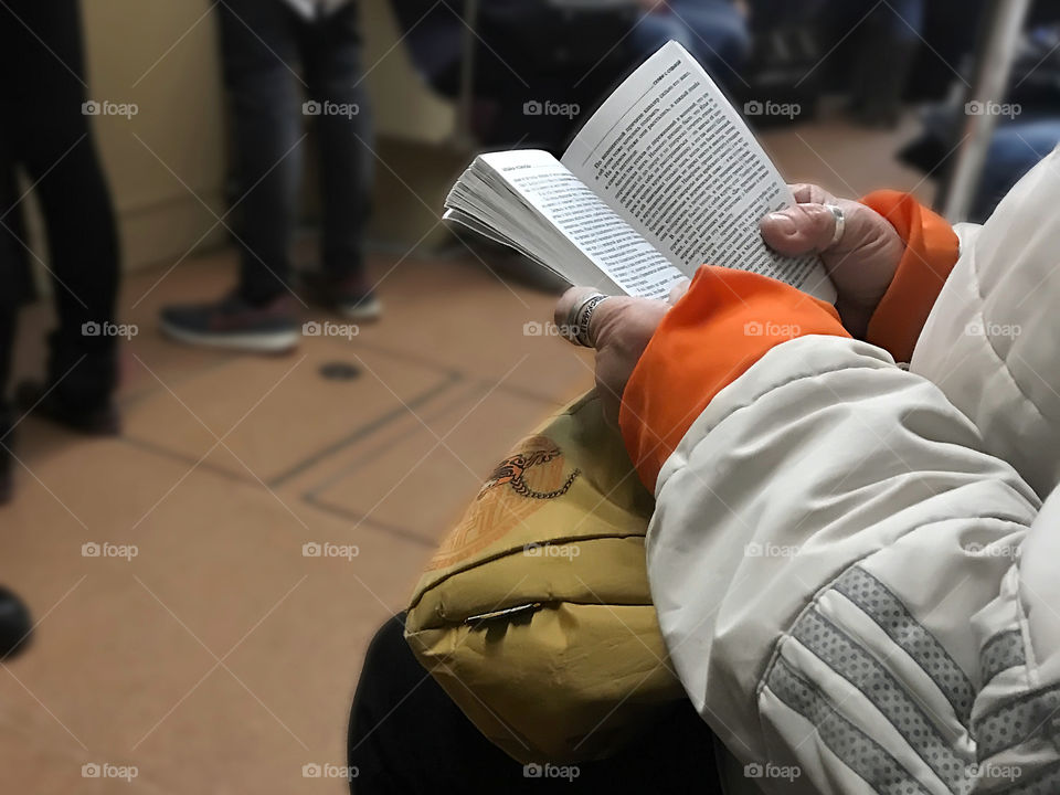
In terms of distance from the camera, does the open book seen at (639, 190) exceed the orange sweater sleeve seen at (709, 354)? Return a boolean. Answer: True
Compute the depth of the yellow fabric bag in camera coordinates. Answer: Roughly 31.9 inches.
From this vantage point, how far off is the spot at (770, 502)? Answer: 29.3 inches.
